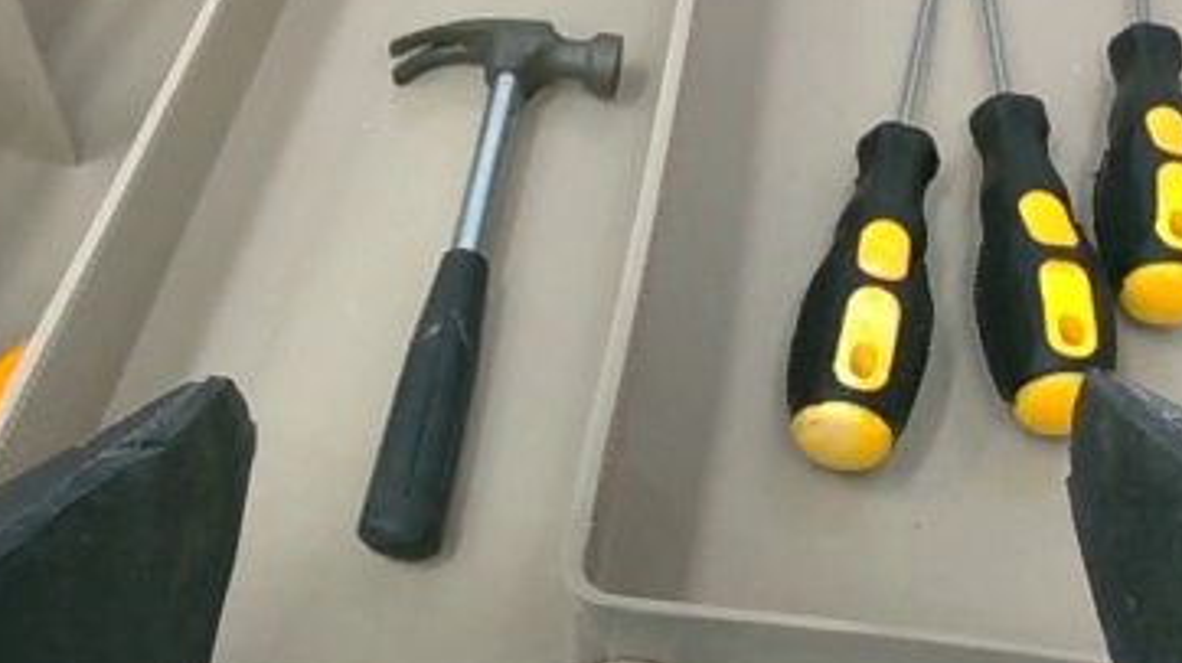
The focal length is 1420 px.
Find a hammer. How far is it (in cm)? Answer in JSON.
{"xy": [527, 60], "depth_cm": 39.5}
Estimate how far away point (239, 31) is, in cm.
37.7
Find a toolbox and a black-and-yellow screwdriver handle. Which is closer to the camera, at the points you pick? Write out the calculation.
Toolbox: pixel (37, 129), depth ~ 51.4 cm
Black-and-yellow screwdriver handle: pixel (863, 331), depth ~ 25.8 cm
Compare the depths: 25.8 < 51.4
Closer: black-and-yellow screwdriver handle
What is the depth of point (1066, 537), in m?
0.264
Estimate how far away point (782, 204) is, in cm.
30.5
